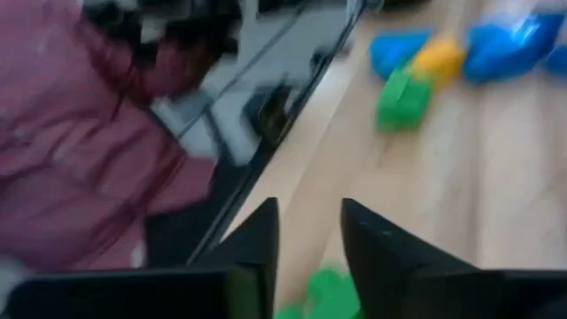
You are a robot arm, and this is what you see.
hey, quick one: which side does the oblong yellow studded plastic brick near (438, 61) need to scoot toward to be centred horizontally in the picture?
[A] right
[B] left
[B]
As pictured, are the gripper fingers to the left or the right of the small green brick near (404, 98)?
[A] right
[B] left
[B]
